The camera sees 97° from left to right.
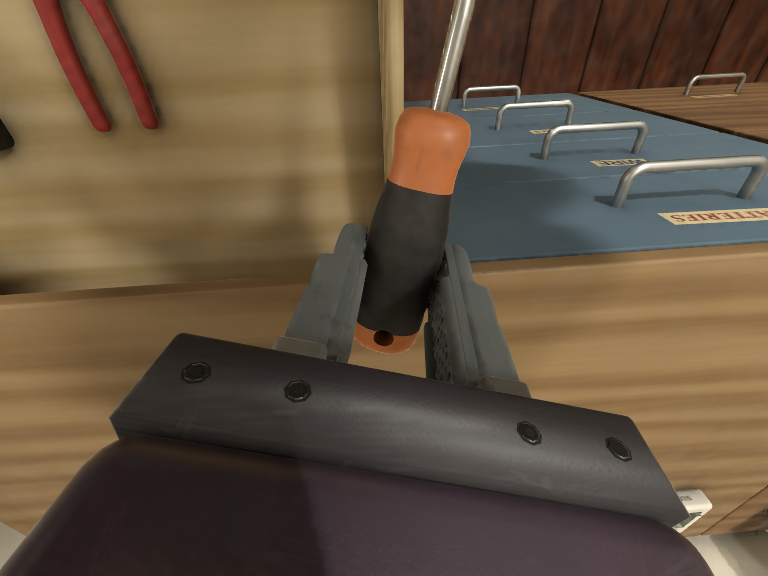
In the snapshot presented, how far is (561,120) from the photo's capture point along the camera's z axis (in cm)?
61.0

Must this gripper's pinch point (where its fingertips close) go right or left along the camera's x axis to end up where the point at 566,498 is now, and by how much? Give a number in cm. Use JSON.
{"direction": "right", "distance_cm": 2.3}

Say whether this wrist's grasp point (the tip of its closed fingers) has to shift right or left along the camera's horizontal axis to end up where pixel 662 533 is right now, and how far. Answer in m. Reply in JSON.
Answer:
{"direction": "right", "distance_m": 0.036}

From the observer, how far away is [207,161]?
32.4 centimetres

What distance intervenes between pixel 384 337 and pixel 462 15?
4.66 inches

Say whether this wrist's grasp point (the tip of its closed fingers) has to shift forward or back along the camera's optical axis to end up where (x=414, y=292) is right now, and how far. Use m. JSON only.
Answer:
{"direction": "back", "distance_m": 0.018}

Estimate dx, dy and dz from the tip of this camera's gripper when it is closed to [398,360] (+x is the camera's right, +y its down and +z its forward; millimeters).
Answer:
(5, 71, 125)

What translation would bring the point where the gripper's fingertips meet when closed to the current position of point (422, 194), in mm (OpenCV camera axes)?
(7, -20, -36)

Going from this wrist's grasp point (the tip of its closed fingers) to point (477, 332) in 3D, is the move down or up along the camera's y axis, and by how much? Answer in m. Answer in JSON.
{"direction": "down", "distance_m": 0.025}

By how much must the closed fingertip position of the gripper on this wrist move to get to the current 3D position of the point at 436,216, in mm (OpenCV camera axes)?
(12, -14, -32)

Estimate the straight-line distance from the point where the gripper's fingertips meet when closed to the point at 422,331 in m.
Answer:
0.118

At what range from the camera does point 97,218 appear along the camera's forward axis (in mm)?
350

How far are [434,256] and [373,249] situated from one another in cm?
2.3

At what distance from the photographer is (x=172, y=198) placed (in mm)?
342

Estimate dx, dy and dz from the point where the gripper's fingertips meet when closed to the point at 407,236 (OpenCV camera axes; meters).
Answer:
(0.002, -0.007, -0.030)

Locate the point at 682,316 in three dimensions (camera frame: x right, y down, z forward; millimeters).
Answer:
(236, 23, 269)

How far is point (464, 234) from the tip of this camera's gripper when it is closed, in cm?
14.3

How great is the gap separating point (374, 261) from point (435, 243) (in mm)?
24

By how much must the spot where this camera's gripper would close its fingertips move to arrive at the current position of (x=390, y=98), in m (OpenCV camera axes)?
(-0.003, -0.108, 0.063)

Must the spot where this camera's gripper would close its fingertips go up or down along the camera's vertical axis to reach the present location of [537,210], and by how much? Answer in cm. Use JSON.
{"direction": "up", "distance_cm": 5.9}
